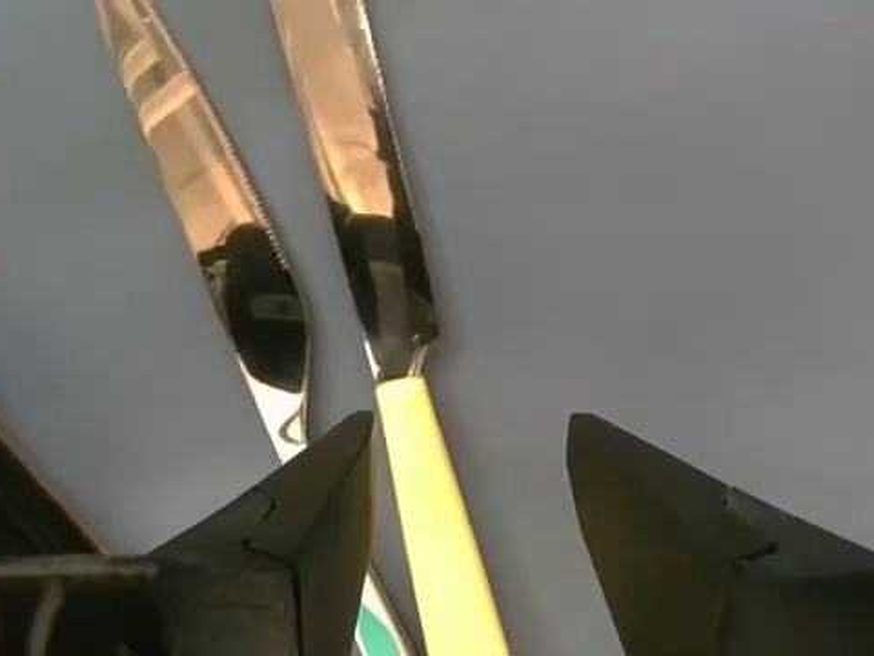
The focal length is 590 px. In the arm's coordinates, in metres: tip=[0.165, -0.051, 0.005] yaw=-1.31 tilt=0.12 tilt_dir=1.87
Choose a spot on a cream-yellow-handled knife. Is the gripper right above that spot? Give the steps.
Cream-yellow-handled knife: at (377, 347)
Going straight down, the gripper lands at: (478, 397)
Offset right in the picture ~ -0.019 m
Offset up in the picture ~ 0.013 m
Picture right, in the arm's axes = (cos(yaw), sin(yaw)) = (cos(-1.31), sin(-1.31)) = (0.258, -0.966)
Picture up, in the arm's axes = (-sin(yaw), cos(yaw)) = (0.966, 0.258)
Move = offset right * picture right + offset up * picture up = -0.019 * (0.258, -0.966) + 0.013 * (0.966, 0.258) = (0.008, 0.022) m
Goal = tip + move = (0.165, -0.051) + (0.008, 0.022) = (0.173, -0.029) m
Distance to move = sqrt(0.008**2 + 0.022**2) = 0.023 m
Lined up (within 0.02 m)? 0.023 >= 0.02, so no
